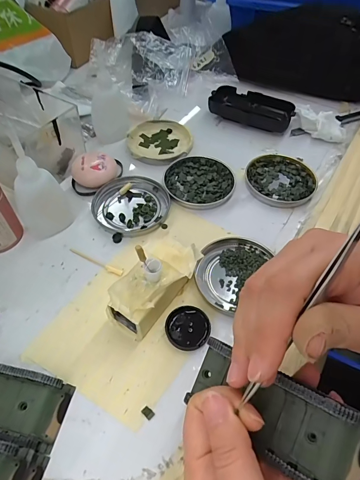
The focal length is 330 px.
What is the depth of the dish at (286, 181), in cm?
38.0
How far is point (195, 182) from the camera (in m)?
0.37
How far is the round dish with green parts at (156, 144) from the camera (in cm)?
41.8
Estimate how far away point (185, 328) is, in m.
0.27
